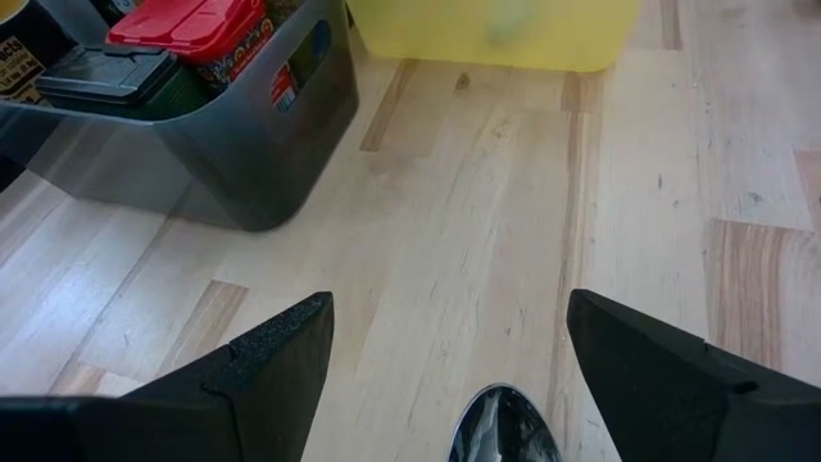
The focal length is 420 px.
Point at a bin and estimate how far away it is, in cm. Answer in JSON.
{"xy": [221, 166], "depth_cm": 17.9}
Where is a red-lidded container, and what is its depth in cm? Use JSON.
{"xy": [214, 31], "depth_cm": 17.1}
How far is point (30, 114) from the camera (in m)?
0.17
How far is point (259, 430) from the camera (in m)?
0.07
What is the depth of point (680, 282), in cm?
17.0
